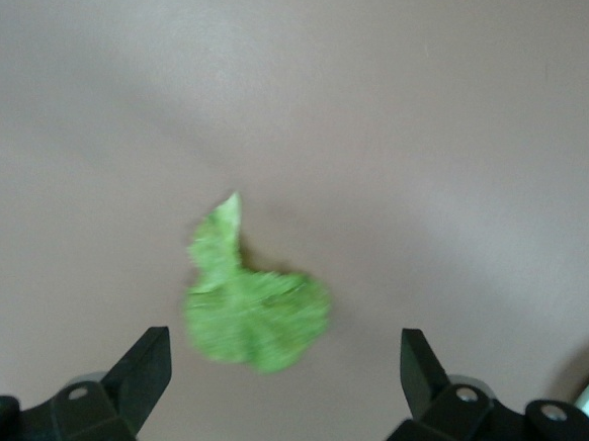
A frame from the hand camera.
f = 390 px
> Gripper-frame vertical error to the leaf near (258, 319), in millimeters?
down: 63 millimeters
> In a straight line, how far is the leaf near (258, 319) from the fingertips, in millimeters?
206 millimeters
